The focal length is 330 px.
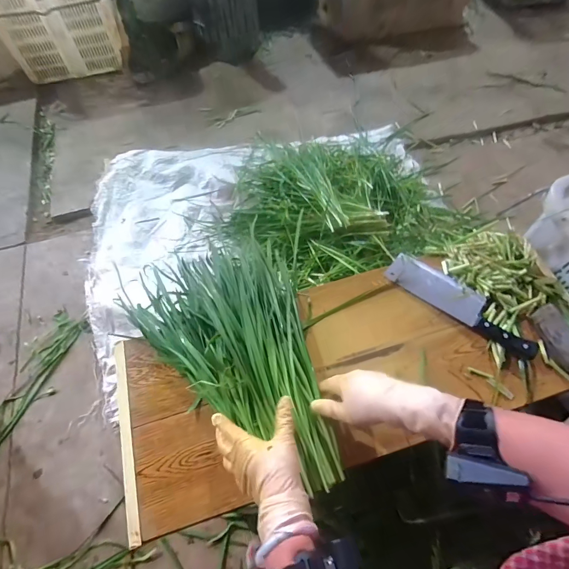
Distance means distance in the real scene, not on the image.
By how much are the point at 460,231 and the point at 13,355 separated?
1327 mm

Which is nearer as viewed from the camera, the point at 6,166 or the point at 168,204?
the point at 168,204

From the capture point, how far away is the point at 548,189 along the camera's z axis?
656 mm

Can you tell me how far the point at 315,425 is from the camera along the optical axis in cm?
48.5

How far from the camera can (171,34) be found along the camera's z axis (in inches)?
61.71

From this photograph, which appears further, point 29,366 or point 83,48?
point 83,48

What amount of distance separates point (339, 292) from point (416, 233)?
0.52m

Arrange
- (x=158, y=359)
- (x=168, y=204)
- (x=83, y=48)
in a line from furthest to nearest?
(x=83, y=48)
(x=168, y=204)
(x=158, y=359)

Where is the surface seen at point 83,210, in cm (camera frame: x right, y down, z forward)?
(-69.6, -25.5, 115.6)

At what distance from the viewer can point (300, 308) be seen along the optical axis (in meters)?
0.63

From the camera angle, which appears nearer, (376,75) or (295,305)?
(295,305)

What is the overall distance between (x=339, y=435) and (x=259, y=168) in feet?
3.00

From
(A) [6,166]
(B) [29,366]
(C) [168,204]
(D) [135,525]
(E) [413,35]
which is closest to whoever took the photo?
(D) [135,525]

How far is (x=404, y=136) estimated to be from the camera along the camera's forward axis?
127.5 cm

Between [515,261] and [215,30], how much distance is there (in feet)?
5.28

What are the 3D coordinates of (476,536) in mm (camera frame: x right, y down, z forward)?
(314, 412, 544)

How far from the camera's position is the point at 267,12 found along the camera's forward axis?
7.192ft

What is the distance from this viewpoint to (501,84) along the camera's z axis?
162.1 centimetres

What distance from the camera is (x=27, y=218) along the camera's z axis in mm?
1119

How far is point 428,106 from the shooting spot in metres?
1.43

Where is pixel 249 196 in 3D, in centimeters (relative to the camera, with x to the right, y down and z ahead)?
(-11.3, -28.8, 108.6)

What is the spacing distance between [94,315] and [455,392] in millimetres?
850

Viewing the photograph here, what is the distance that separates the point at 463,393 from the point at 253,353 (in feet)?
1.17
